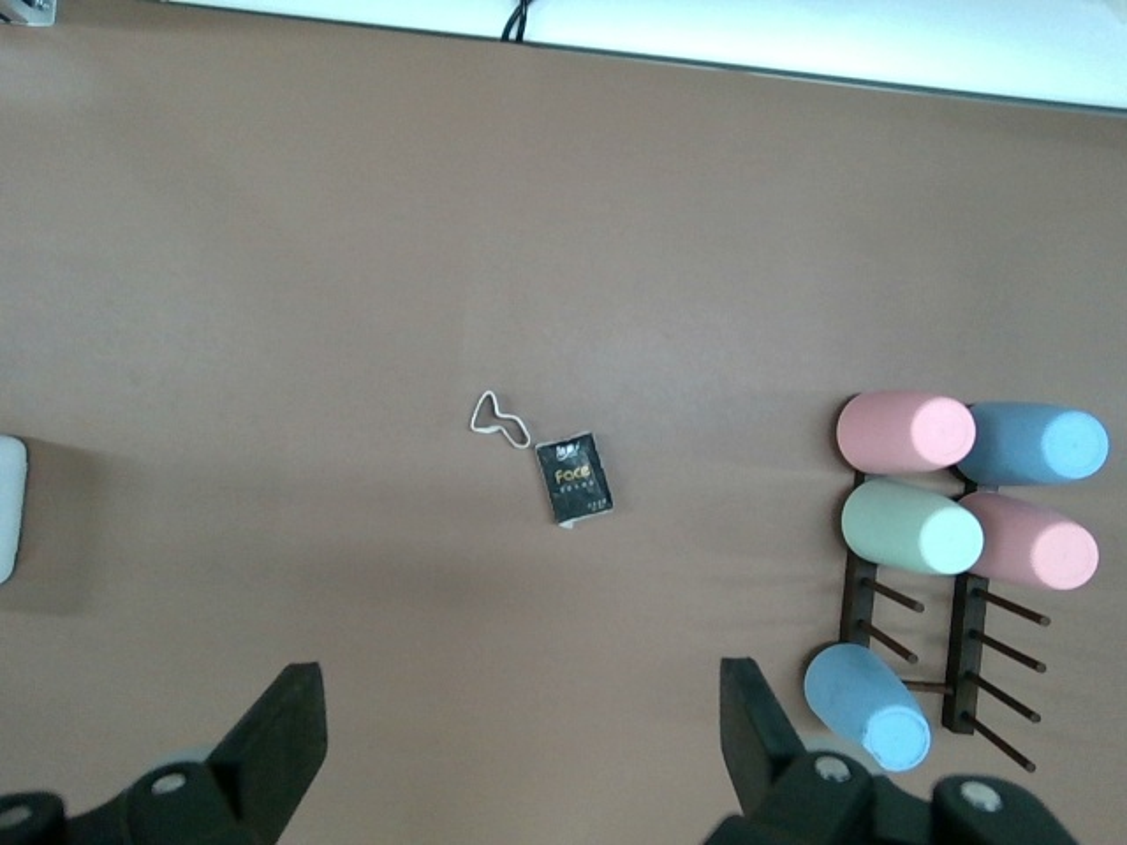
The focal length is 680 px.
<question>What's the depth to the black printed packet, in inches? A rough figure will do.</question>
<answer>About 24 inches</answer>
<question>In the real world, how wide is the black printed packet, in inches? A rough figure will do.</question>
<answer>About 2 inches</answer>
